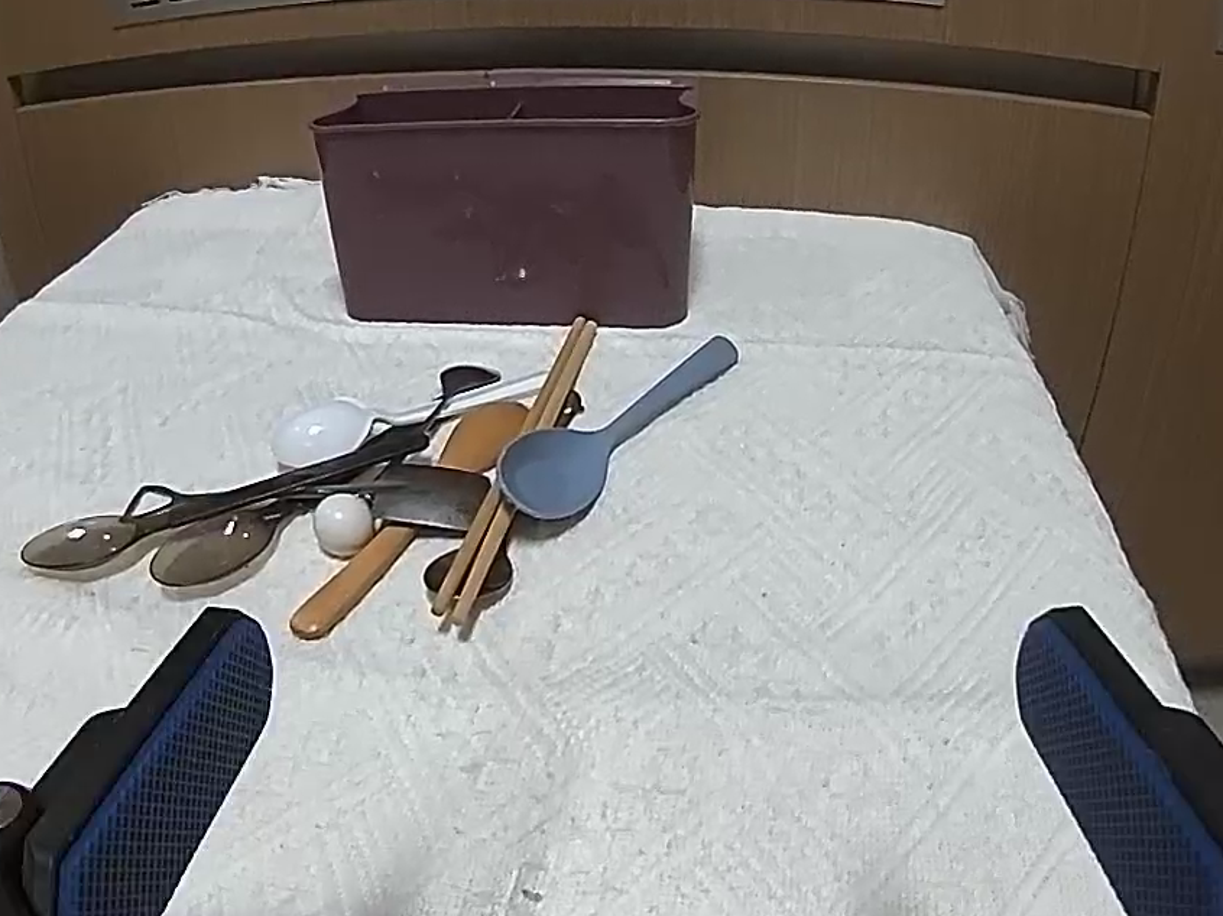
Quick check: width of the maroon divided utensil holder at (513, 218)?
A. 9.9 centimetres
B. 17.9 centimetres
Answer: B
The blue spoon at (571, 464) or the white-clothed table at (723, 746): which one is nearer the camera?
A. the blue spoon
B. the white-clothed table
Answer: B
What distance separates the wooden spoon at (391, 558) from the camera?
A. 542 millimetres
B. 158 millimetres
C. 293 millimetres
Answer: C
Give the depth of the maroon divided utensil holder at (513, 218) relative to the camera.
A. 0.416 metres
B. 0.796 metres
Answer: A
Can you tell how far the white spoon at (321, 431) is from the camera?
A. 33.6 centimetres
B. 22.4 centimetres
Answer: A
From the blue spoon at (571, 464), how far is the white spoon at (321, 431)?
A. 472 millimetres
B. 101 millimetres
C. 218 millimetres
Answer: B
